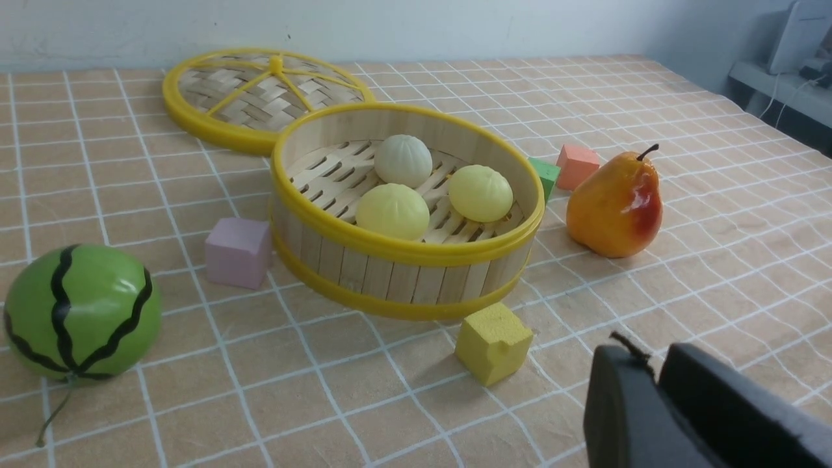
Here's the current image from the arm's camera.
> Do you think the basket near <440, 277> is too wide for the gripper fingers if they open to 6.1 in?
yes
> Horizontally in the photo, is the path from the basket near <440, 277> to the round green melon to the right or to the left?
left
